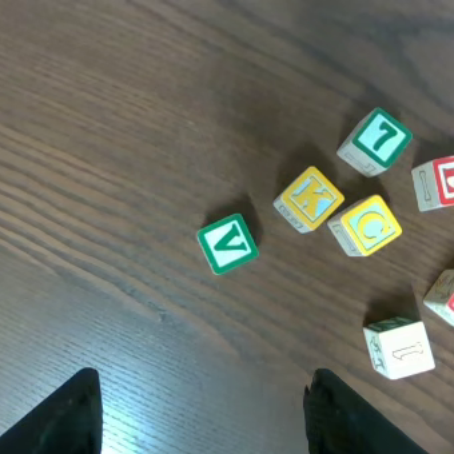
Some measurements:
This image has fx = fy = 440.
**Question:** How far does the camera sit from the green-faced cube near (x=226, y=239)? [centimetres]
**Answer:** 26.9 cm

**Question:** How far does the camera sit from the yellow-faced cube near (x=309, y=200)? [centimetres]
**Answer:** 27.1 cm

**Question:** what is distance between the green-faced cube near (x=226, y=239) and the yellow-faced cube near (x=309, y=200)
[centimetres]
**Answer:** 5.7 cm

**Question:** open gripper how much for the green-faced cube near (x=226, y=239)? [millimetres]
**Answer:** 31 mm

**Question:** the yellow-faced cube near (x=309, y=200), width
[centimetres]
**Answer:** 3.4 cm

